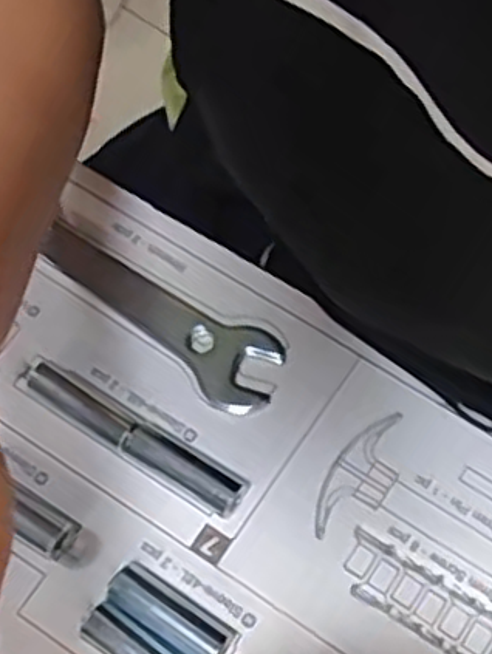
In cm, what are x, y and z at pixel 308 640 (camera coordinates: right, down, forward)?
(2.3, 11.6, 33.7)

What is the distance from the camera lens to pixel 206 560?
0.351m

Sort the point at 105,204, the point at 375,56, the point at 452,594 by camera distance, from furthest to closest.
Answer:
the point at 105,204, the point at 452,594, the point at 375,56

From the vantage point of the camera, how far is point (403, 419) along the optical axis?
365 millimetres

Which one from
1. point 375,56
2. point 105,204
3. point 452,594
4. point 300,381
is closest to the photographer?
point 375,56

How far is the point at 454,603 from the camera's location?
1.105 ft

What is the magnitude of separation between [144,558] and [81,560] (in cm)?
2.5

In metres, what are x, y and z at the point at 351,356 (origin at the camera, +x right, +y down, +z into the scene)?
(0.043, 0.012, 0.376)

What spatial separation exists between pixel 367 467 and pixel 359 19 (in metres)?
0.186

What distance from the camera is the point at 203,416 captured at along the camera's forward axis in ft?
1.228

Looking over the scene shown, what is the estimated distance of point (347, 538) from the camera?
0.350m

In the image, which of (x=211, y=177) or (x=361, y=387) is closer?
(x=361, y=387)

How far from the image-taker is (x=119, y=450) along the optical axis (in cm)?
36.0

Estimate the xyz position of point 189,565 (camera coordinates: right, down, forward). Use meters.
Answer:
(-0.022, 0.091, 0.351)

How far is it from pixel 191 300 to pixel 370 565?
0.442 ft

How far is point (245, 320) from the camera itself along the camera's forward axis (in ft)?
1.272

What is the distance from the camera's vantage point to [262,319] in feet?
1.269

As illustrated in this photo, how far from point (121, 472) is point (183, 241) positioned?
0.344ft

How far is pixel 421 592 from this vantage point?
340 millimetres

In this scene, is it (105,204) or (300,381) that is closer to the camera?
(300,381)

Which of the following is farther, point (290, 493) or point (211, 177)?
point (211, 177)

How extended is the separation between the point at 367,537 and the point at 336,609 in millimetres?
30

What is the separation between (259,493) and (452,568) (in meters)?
0.079
